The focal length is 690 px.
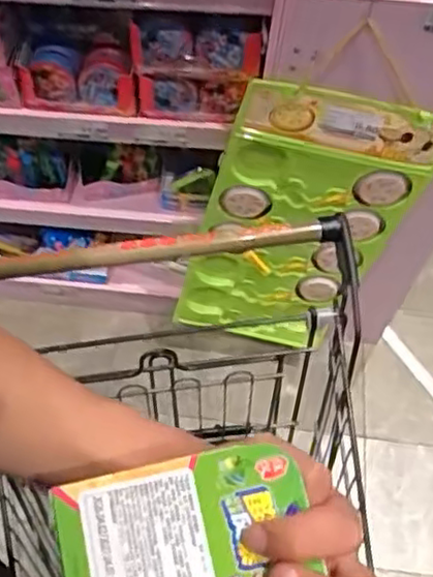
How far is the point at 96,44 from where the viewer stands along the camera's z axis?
1.09m

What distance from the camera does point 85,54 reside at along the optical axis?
1100 millimetres

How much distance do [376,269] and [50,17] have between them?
0.82 metres

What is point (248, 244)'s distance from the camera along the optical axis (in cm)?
78.8

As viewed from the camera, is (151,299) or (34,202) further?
(151,299)

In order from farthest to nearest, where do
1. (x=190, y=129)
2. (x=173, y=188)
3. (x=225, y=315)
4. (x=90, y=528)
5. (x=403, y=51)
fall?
1. (x=225, y=315)
2. (x=173, y=188)
3. (x=190, y=129)
4. (x=403, y=51)
5. (x=90, y=528)

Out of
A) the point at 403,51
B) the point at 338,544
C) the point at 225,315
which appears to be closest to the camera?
the point at 338,544

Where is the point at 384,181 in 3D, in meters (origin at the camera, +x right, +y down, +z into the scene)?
(0.266, -0.170, 1.124)

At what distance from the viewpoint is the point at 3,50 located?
3.418 ft

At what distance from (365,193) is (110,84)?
17.82 inches

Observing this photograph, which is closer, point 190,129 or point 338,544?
point 338,544

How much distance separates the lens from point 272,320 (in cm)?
147.5

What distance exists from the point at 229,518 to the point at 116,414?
0.384ft

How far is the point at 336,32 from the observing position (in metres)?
0.94

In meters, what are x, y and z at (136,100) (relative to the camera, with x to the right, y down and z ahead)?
(-0.131, -0.305, 1.113)

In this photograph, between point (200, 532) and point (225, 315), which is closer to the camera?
point (200, 532)

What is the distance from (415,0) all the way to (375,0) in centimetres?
4.8

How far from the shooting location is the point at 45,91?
111.1cm

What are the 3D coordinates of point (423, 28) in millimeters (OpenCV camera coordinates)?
(265, -336, 921)

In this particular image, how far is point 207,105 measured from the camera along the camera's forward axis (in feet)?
3.73

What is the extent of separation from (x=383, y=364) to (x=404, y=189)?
60.1cm

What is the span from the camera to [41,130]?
115.3 cm

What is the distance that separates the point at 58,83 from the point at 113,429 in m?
0.84
